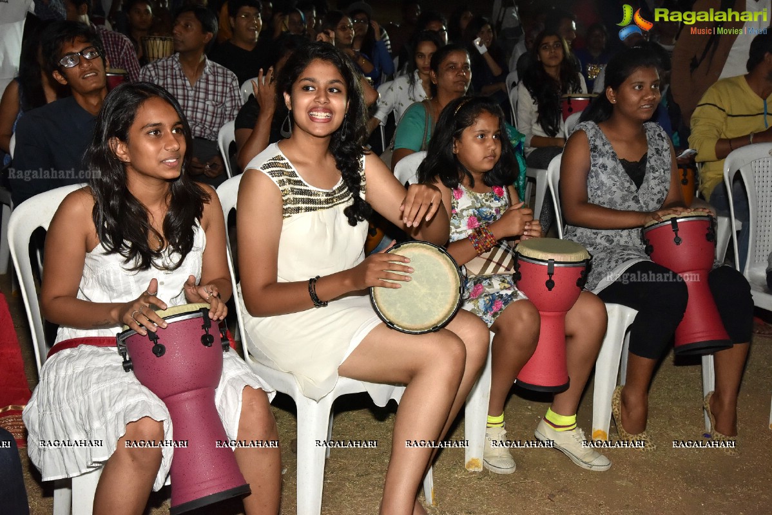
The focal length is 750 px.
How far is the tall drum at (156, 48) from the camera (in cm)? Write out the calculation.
Endpoints: (143, 48), (173, 48)
Real size ≈ 22.6 cm
Apparent size = 173 − 143 = 30 px
Depth = focal length × real size ÷ apparent size = 750 × 22.6 ÷ 30 = 565.0 cm
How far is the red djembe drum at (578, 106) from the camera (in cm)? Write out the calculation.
Endpoints: (562, 97), (595, 97)
Real size ≈ 22.1 cm
Apparent size = 595 − 562 = 33 px
Depth = focal length × real size ÷ apparent size = 750 × 22.1 ÷ 33 = 502.3 cm
